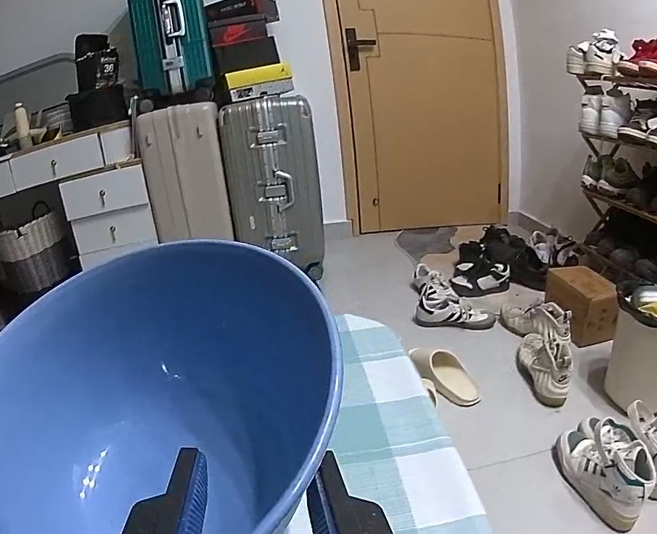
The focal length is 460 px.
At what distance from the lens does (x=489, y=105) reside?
2533 mm

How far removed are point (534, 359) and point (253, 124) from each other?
1365 mm

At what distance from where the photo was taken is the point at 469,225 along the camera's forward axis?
277.9 cm

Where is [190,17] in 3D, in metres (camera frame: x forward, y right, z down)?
(1.675, -0.530, -1.104)

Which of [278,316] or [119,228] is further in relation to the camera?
[119,228]

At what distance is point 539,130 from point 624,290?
1.641 m

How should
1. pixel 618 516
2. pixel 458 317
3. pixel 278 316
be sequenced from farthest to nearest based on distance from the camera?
pixel 458 317
pixel 618 516
pixel 278 316

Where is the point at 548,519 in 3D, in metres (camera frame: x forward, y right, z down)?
(0.815, 0.524, 0.528)

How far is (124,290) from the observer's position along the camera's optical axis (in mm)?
215

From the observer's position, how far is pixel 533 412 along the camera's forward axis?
1156 mm

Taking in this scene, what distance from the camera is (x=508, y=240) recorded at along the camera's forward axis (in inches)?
82.74

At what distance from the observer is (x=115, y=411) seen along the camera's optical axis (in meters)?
0.208

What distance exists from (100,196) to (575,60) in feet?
6.881

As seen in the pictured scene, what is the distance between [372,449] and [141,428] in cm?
26.0

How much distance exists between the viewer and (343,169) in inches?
100.15

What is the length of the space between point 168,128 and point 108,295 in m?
1.721

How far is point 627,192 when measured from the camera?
146.4cm

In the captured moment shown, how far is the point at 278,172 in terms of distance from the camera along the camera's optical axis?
6.171 feet

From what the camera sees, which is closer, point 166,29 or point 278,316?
point 278,316

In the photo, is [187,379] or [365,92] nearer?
[187,379]

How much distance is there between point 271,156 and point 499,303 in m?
1.095

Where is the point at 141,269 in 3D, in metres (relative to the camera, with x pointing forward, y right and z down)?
(0.215, -0.094, 0.000)

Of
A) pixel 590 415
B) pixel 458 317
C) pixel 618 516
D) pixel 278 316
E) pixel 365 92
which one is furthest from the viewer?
pixel 365 92
